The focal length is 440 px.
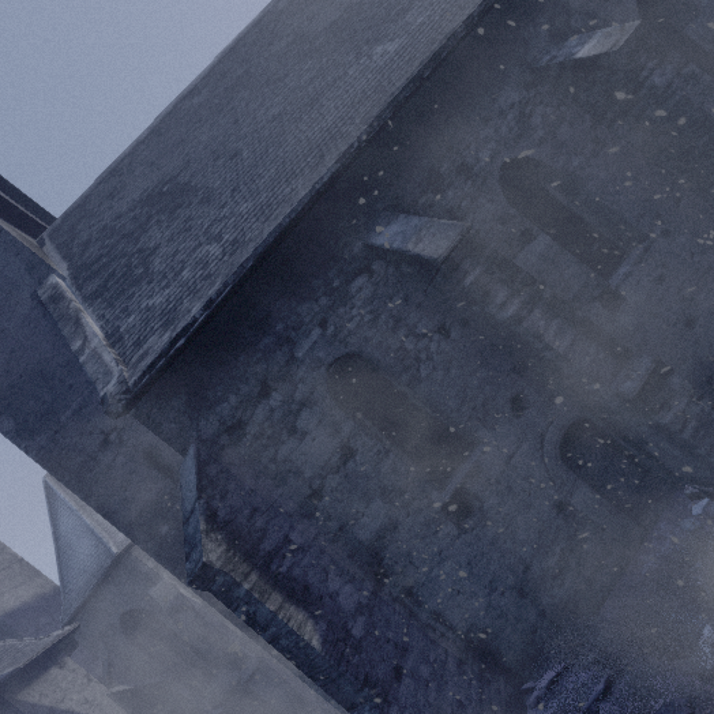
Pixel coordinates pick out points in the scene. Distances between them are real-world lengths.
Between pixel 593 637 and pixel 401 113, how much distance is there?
27.5 ft

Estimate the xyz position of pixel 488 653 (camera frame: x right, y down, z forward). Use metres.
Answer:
(1.90, 4.27, 5.98)

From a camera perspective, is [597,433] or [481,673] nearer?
[481,673]

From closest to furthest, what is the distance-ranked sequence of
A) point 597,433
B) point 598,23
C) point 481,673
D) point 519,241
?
point 481,673, point 597,433, point 519,241, point 598,23

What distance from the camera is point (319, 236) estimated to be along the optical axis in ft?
22.8

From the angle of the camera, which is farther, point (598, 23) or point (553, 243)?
point (598, 23)

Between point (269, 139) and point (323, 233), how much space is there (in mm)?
2814

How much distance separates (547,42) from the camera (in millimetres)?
7665

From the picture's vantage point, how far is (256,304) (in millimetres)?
6746

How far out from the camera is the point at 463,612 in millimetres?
6069

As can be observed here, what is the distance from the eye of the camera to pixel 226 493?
5.82 metres

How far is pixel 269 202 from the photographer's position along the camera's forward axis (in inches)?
288

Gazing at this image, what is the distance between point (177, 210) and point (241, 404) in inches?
174

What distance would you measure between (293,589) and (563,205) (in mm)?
7437

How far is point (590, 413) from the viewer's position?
252 inches

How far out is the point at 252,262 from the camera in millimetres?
6189

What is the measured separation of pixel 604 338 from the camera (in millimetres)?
5527

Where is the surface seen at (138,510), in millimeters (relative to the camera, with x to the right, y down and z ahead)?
(-4191, 2967, 8487)

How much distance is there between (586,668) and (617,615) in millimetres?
1007

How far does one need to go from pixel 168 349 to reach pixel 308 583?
11.7 feet

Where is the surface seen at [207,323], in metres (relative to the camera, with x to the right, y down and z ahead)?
(-2.16, -0.47, 6.51)

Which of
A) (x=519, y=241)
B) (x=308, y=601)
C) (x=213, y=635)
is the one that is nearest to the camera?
(x=308, y=601)

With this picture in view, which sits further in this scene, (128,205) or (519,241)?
(128,205)
